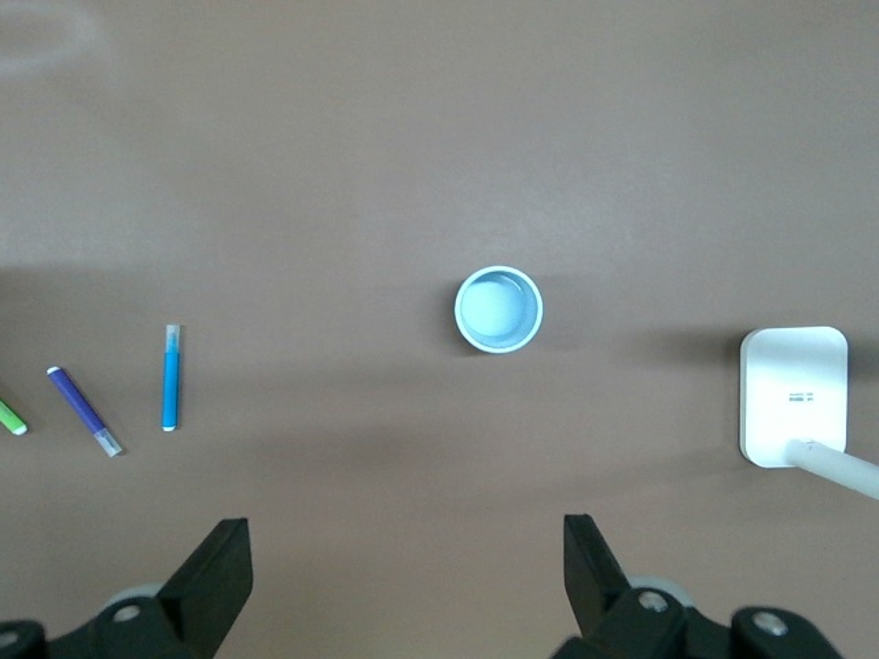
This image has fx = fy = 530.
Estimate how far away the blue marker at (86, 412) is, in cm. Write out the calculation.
Real span ~ 13.3 cm
Edges: (51, 366), (117, 453)
Apparent span = sqrt((117 - 51)**2 + (453 - 366)**2) = 109 px
Distance = focal length * real span / apparent span = 530 * 13.3 / 109 = 64.7 cm
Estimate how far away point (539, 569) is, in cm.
67.2
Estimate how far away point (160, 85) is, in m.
0.629
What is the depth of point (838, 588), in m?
0.666
